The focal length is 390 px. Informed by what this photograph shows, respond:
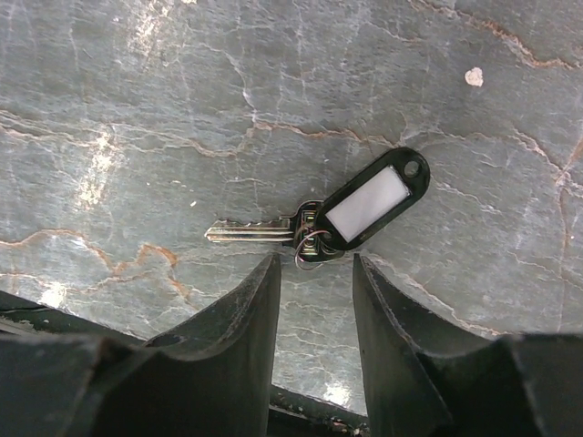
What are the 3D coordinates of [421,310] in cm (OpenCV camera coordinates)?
(3.1, 2.2, 9.2)

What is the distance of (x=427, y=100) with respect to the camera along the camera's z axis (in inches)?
5.35

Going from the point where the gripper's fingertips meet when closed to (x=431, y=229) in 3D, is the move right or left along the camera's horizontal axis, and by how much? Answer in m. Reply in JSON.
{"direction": "right", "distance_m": 0.046}

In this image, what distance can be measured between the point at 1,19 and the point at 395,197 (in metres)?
0.138

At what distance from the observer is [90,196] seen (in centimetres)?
14.3

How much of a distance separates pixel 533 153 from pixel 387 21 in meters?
0.075

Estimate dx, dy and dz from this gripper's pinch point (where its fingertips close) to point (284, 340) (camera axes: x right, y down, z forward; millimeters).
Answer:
(-12, 34, 19)

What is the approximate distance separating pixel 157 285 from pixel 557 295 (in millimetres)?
172

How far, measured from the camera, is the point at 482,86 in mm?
135

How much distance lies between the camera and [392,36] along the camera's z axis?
0.422ft

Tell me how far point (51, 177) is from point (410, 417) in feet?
0.448

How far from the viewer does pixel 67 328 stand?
16.3 centimetres

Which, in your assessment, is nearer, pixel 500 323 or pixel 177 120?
pixel 177 120

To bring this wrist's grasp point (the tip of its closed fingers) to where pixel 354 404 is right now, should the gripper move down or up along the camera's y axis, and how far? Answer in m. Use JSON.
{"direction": "down", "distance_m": 0.070}

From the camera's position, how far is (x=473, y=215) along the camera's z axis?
0.152m

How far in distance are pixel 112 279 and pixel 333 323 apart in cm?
8.9

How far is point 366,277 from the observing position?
0.387ft

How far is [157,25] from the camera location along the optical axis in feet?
0.412

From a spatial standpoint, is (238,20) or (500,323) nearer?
(238,20)

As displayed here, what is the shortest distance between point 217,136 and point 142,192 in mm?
34

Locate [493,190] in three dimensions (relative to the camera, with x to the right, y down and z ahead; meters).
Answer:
(0.080, -0.011, 0.148)

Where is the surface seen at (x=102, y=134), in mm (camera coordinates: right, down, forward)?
(-63, -28, 136)

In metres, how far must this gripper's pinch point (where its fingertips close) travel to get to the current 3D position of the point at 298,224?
0.017

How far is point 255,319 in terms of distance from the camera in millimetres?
91
